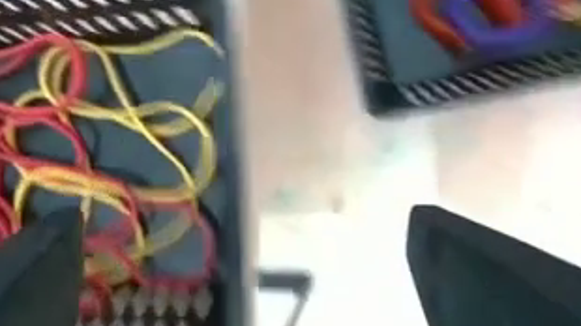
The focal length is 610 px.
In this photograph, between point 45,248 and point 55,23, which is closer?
point 45,248

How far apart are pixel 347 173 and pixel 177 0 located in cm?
19.4

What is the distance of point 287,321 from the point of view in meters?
0.377

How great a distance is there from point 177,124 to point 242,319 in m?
0.075

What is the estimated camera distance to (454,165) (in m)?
0.360

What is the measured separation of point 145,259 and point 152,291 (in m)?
0.012

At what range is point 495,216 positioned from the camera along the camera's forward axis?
14.12 inches

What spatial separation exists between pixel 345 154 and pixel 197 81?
16.2 centimetres

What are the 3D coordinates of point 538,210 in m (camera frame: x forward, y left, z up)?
(0.355, -0.132, -0.025)

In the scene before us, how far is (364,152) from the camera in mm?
366

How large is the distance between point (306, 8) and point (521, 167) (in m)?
0.149

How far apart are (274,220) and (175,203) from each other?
0.154m

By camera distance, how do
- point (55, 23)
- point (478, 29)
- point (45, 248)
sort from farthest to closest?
point (478, 29)
point (55, 23)
point (45, 248)

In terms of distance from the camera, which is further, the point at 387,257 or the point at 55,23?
the point at 387,257

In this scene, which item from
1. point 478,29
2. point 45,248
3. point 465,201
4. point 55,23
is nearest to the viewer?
point 45,248

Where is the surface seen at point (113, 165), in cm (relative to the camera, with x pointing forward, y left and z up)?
(23.0, 6.9, -0.1)

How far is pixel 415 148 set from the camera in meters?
0.362

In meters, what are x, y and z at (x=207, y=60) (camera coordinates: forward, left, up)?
(0.219, 0.031, 0.037)

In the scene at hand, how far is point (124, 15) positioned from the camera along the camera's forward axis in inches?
8.11

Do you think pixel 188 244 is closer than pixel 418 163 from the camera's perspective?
Yes

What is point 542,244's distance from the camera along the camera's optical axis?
35.6 centimetres

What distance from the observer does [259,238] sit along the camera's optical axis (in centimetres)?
37.7

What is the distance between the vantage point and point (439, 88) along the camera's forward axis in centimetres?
32.9
